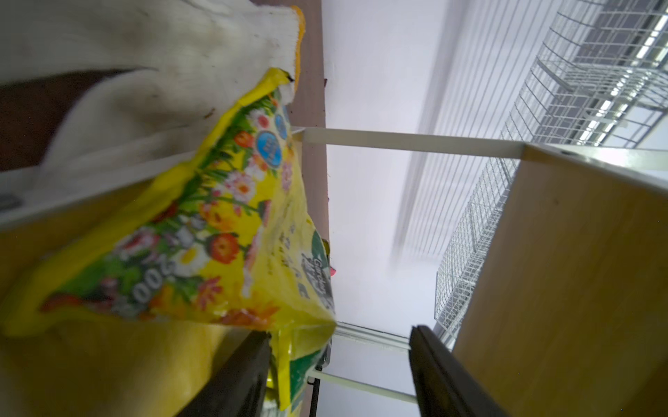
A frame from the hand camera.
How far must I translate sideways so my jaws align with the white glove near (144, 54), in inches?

left 2.8 inches

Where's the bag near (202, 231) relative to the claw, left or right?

left

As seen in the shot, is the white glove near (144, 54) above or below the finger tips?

above

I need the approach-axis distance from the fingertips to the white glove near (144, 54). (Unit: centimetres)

approximately 3.8 centimetres

